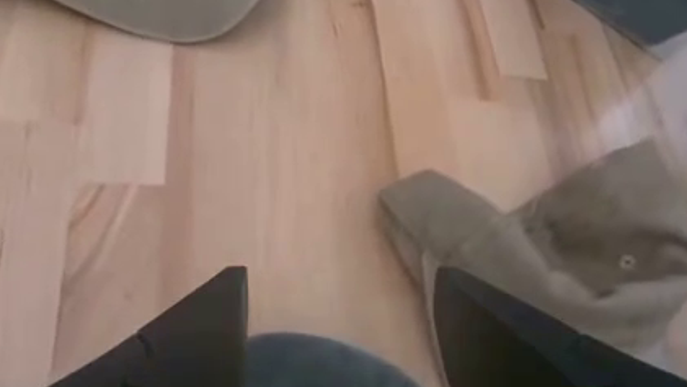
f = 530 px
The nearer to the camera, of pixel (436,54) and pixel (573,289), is pixel (573,289).
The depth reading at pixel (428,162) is 13 inches.
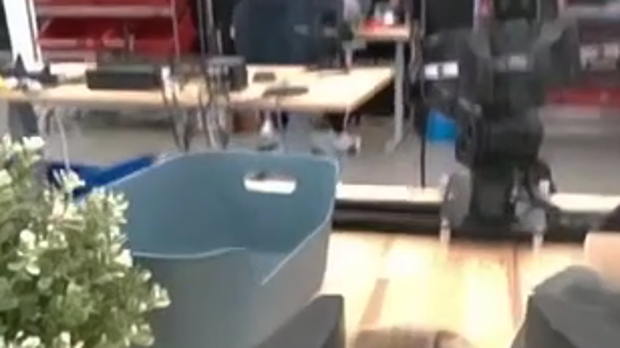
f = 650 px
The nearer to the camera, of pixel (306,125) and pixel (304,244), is pixel (304,244).
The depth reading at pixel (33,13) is 171 inches.
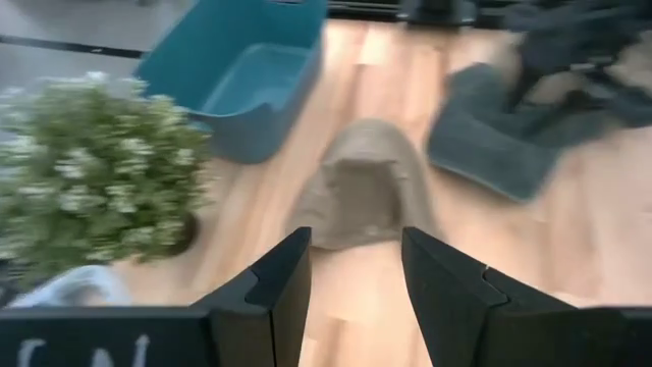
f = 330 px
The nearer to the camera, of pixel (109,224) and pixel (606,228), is pixel (109,224).
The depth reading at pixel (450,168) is 16 inches.
